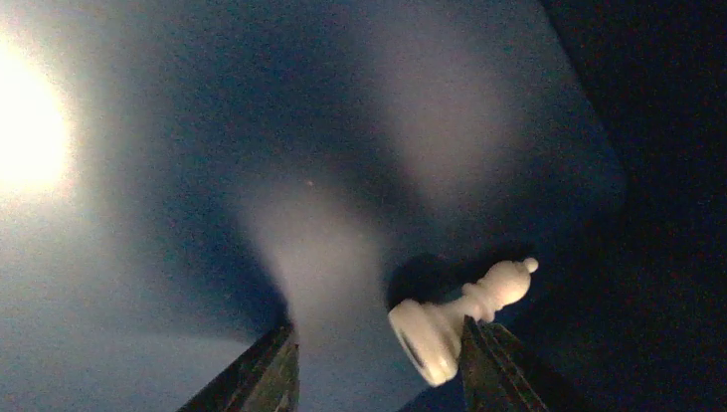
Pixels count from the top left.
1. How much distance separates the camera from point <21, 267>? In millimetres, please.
I'd say 72 millimetres.
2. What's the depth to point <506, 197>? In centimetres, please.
Somewhere near 9 centimetres.
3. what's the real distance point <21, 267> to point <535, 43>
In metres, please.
0.10 metres
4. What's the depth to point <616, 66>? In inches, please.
About 3 inches.
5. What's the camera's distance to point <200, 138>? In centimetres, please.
The depth is 7 centimetres.
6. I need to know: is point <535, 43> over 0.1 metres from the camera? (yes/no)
No.
